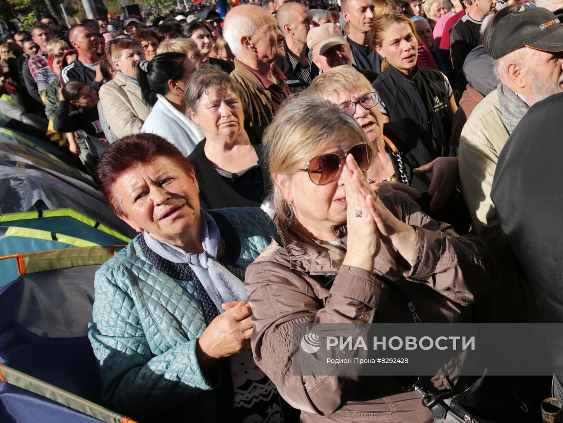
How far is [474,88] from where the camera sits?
11.8ft

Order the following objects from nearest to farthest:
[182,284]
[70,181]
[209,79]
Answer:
[182,284] → [209,79] → [70,181]

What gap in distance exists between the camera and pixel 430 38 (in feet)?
21.1

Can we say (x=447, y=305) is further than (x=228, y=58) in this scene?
No

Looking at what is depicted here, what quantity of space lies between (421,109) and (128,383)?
2.77 metres

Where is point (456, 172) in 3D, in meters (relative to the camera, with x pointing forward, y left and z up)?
(2.53, -0.87, 0.19)

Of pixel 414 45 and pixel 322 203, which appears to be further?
pixel 414 45

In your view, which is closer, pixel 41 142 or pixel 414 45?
pixel 414 45

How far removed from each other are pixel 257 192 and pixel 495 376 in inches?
76.6

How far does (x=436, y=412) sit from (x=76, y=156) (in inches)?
266

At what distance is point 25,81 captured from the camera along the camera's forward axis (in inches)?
401

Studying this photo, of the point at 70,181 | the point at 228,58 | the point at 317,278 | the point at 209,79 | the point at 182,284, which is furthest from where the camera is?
the point at 228,58

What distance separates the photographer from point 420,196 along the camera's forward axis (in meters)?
2.57

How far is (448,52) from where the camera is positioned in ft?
21.7

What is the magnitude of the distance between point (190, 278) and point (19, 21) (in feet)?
127

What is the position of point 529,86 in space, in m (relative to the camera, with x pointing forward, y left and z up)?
(2.49, -1.22, 0.61)

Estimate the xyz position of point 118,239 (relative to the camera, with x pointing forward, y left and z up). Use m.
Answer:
(3.79, 1.19, -0.21)

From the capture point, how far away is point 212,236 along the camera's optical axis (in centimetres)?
234

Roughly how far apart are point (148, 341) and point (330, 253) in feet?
2.92

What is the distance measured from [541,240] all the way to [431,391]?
2.06 ft

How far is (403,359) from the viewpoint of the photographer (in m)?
1.73

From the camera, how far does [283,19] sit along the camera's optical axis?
599 centimetres

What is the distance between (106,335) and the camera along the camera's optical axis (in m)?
2.15
